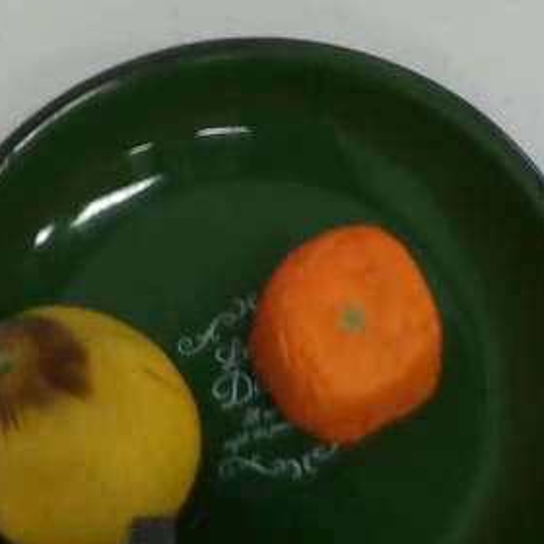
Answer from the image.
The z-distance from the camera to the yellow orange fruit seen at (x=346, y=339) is thirty-five centimetres.
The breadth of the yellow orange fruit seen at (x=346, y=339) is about six centimetres.
